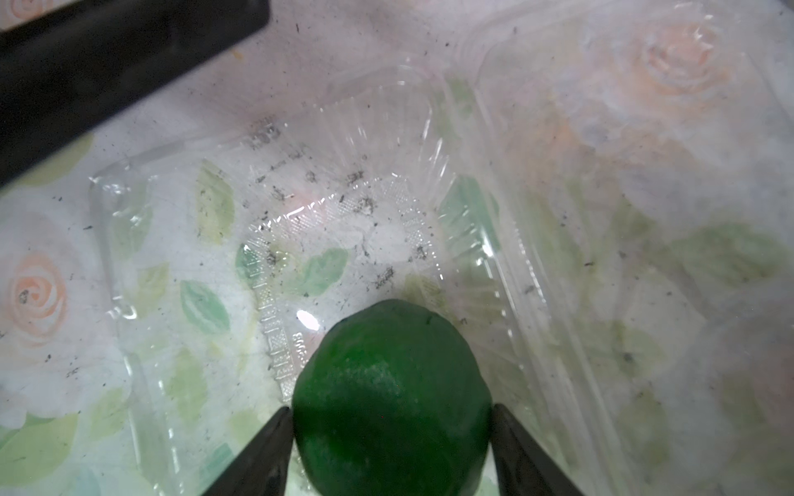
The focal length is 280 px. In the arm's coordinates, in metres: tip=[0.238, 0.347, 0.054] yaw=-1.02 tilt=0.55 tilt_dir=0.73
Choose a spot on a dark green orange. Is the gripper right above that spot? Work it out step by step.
Dark green orange: pixel (390, 395)
Where the gripper would land: (391, 416)
Gap right in the picture ≈ 0.001 m
Gap up in the picture ≈ 0.012 m
Picture right, in the arm's axes = (cos(yaw), sin(yaw)) = (cos(-1.02), sin(-1.02)) = (0.523, -0.852)
Picture up, in the arm's axes = (-sin(yaw), cos(yaw)) = (0.852, 0.523)
Move = gap right · picture right + gap up · picture up = 0.001 · (0.523, -0.852) + 0.012 · (0.852, 0.523) = (0.011, 0.005) m
Target = tip + move = (0.238, 0.347) + (0.011, 0.005) = (0.249, 0.352) m
Length of the move = √(0.011² + 0.005²) = 0.012 m
Lined up (within 0.02 m)? 0.012 < 0.02, so yes
